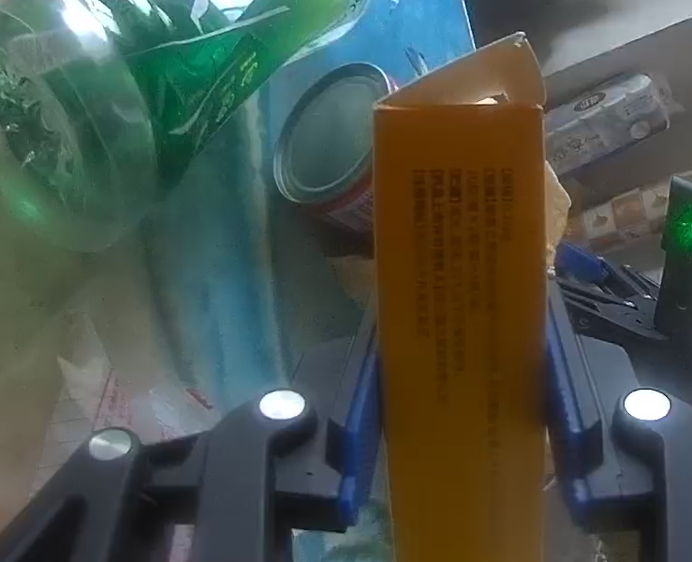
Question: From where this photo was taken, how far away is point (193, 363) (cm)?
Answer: Approx. 19.0 centimeters.

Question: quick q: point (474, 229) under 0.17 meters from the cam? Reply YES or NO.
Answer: YES.

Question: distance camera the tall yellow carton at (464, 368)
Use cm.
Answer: Approx. 9.7 centimeters.

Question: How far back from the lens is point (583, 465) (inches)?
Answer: Approx. 2.8 inches.

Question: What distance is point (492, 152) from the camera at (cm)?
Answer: Approx. 9.1 centimeters.

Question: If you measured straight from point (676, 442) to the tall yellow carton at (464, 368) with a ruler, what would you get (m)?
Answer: Approx. 0.039 meters.

